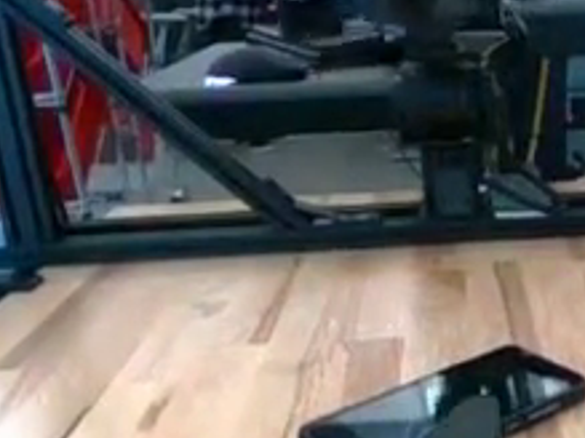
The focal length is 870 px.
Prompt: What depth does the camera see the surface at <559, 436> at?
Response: about 42.2 centimeters

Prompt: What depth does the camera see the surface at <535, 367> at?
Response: about 48.6 centimeters

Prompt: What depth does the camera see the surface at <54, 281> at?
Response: about 72.9 centimeters

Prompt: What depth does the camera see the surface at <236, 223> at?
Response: about 80.8 centimeters

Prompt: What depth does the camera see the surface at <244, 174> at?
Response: about 79.0 centimeters

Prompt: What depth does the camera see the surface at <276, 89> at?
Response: about 117.5 centimeters

